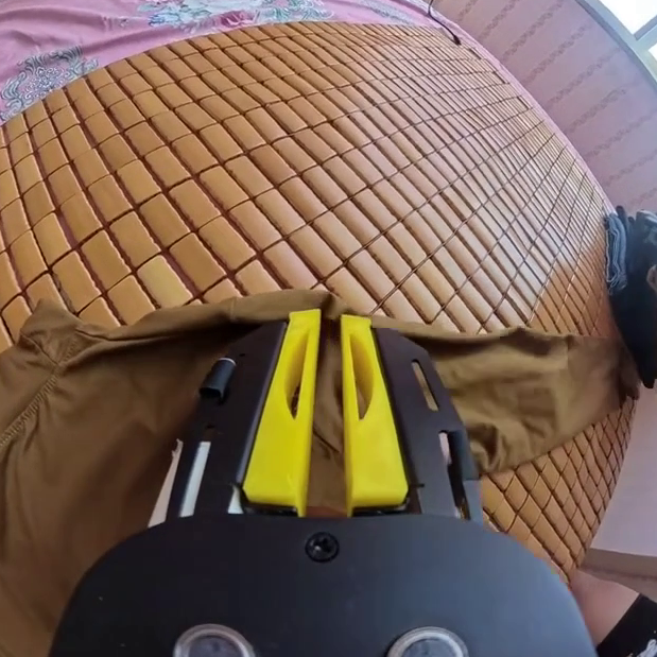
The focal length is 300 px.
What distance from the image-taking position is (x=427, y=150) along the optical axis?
30.2 cm

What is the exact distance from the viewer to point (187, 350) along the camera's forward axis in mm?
174

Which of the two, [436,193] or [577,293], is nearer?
[436,193]

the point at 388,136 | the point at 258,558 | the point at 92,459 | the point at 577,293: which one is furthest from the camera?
the point at 577,293

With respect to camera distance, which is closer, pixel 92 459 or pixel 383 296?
pixel 92 459

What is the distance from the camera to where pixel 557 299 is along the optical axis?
33.0 centimetres

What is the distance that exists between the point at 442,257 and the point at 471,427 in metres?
0.157

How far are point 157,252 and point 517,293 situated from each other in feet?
1.159

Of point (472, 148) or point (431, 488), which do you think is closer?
point (431, 488)

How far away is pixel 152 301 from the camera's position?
17.8cm

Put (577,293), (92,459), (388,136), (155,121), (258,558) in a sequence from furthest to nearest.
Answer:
(577,293) > (388,136) > (155,121) > (92,459) > (258,558)

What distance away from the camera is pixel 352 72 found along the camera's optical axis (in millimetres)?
296

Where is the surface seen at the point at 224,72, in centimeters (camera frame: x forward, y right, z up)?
(23.8, -11.4, 27.2)

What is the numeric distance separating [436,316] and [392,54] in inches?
16.89

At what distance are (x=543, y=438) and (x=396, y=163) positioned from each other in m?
0.330

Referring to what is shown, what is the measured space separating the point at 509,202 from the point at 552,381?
0.791 ft

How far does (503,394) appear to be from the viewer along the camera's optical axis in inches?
9.68

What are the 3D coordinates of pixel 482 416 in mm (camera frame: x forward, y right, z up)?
(234, 133, -78)

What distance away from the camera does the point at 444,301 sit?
0.845ft

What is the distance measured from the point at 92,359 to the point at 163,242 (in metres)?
0.093

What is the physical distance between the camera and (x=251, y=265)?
0.676 feet

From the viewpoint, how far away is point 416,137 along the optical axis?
0.989 feet

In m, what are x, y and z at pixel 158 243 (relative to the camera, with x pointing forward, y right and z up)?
(0.187, -0.120, 0.059)
